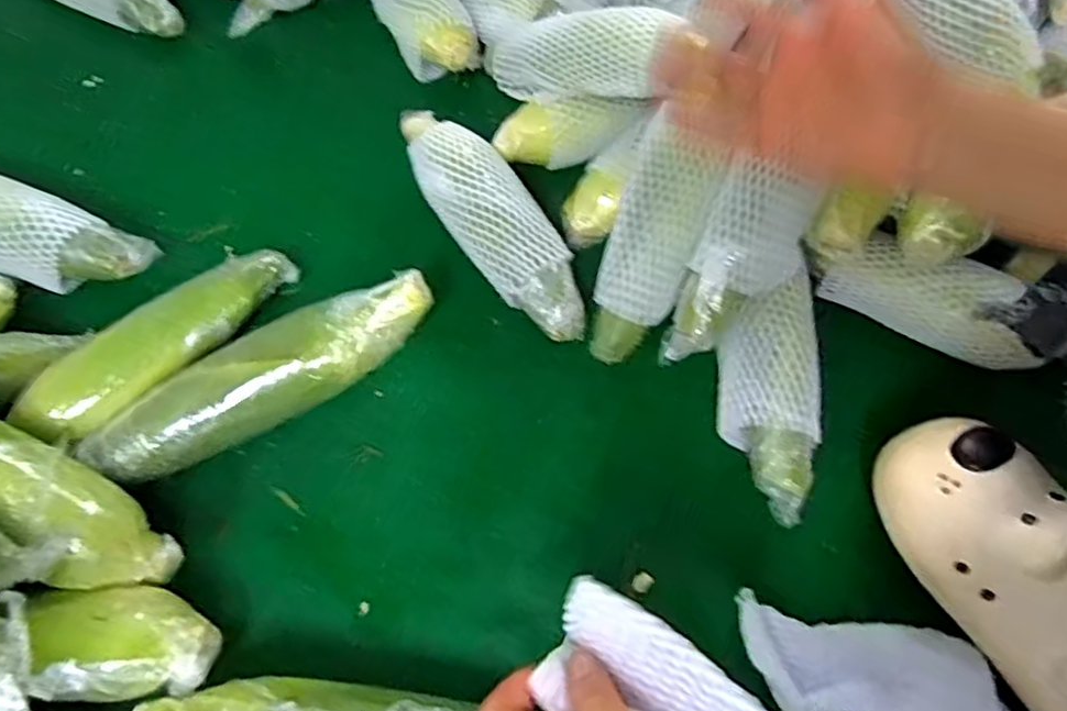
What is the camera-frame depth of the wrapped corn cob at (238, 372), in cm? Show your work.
Edges: (89, 466), (431, 295)
True span parallel to the image plane ~ 28.0 cm
Span in pixels = sqrt((431 - 89)**2 + (466 - 295)**2) = 382 px
Focal length ~ 700 px
Depth = focal length * true span / span in pixels = 700 * 28.0 / 382 = 51.3 cm
